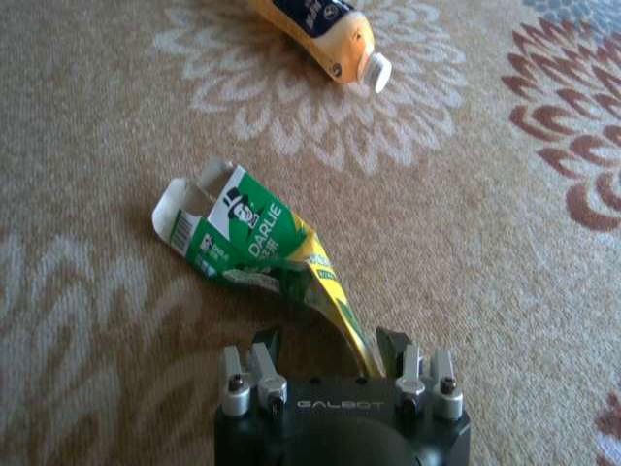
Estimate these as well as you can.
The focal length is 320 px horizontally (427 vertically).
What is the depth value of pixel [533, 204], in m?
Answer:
0.320 m
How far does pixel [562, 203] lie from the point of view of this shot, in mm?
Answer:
324 mm
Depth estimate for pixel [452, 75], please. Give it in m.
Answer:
0.412 m
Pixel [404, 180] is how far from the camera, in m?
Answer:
0.320 m
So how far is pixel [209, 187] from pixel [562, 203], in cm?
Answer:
34.8 cm
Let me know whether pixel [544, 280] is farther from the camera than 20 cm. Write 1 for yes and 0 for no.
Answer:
1
